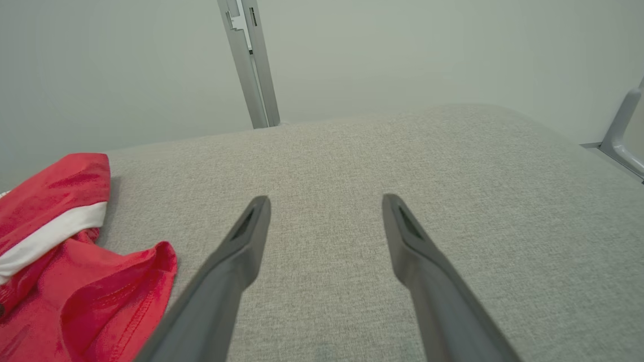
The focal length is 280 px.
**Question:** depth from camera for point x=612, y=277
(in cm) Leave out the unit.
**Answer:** 17.7

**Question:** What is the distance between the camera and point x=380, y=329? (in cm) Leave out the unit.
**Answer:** 16.6

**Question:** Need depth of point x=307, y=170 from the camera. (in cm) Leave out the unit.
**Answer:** 30.2

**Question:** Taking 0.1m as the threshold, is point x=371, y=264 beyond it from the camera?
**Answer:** yes

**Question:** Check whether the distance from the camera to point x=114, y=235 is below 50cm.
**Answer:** yes

